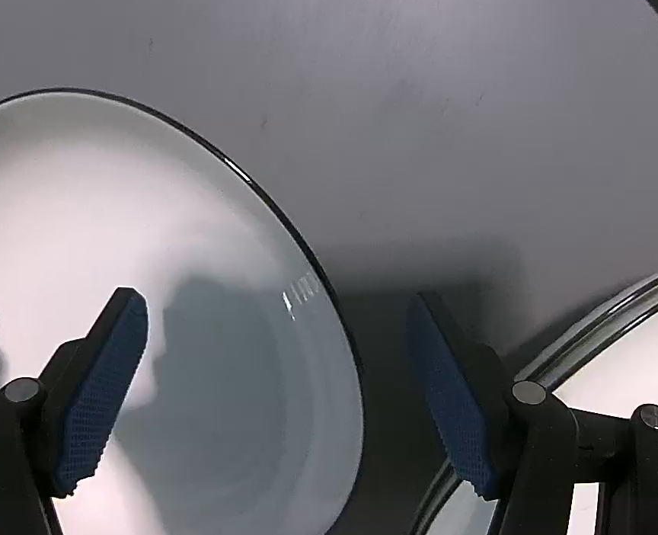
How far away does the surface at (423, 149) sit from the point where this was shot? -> approximately 12.0 cm
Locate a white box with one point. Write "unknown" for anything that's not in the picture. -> unknown
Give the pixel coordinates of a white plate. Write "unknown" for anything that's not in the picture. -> (84, 236)
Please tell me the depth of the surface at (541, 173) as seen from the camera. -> approximately 11.8 cm
